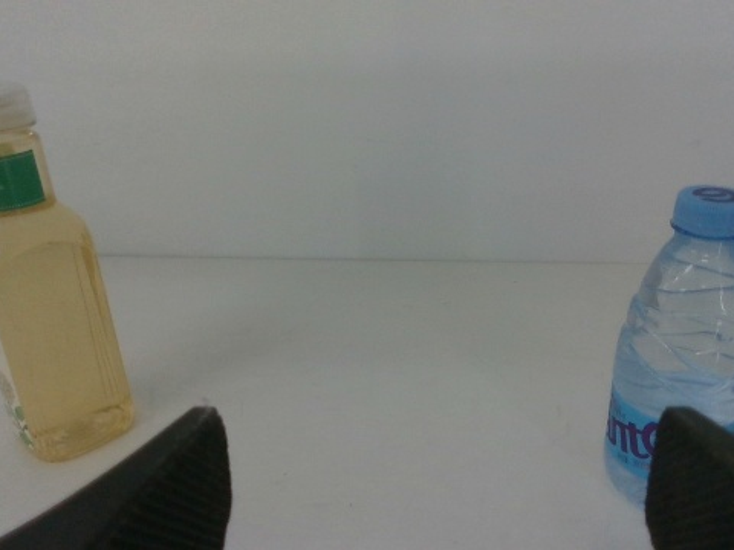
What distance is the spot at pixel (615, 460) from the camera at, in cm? around 34.7cm
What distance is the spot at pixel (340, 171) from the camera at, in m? around 0.625m
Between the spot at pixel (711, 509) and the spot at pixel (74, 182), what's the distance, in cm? around 66.9cm
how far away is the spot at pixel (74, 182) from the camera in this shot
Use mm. around 668mm
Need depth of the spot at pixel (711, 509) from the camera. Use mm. around 95mm
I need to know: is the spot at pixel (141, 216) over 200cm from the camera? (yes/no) no
